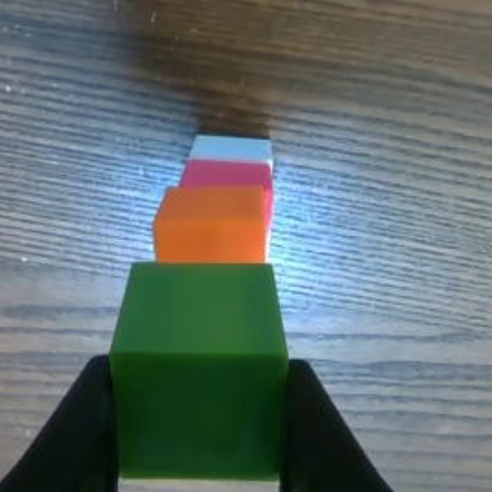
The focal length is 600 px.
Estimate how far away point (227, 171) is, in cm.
17.2
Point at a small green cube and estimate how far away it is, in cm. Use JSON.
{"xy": [198, 353], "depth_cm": 8.7}
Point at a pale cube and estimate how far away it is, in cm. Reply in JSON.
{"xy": [231, 149], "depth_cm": 19.1}
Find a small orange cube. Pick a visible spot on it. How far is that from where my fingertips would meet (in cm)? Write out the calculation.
Where the fingertips would meet: pixel (200, 392), depth ≈ 9.9 cm
Small orange cube: pixel (213, 226), depth ≈ 13.8 cm
Forward = object depth − fingertip depth = 13.8 − 9.9 = 3.9 cm
Right of the fingertips ≈ 0.3 cm
Down from the fingertips ≈ -2.7 cm
Straight-line distance = √(forward² + right² + down²) = √(3.9² + 0.3² + (-2.7)²) = 4.8 cm
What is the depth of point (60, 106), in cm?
20.6
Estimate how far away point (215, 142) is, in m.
0.199
